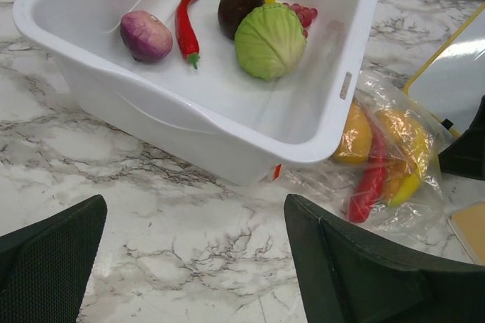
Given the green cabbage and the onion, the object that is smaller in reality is the onion.
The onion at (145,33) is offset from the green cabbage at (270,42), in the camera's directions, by 0.163 m to the left, 0.009 m up and 0.006 m back.
